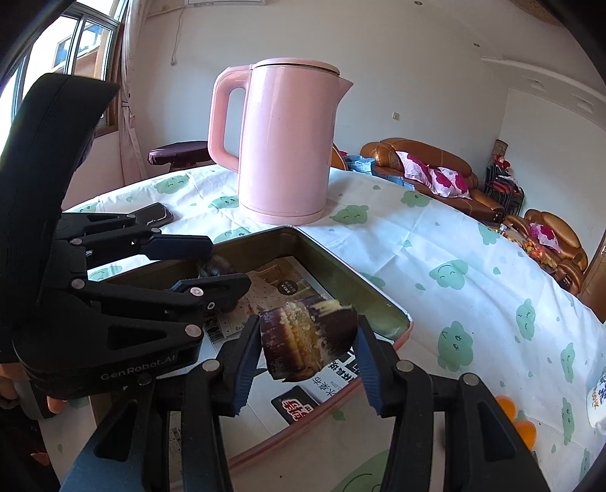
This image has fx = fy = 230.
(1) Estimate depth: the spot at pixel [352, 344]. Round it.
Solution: Approximately 0.11 m
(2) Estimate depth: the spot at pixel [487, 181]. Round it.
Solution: Approximately 2.83 m
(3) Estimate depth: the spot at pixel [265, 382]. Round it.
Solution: Approximately 0.14 m
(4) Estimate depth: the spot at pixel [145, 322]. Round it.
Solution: Approximately 0.07 m
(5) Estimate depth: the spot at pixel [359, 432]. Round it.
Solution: Approximately 0.12 m
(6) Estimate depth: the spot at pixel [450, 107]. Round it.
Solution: Approximately 2.26 m
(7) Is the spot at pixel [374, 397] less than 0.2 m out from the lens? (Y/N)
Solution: Y
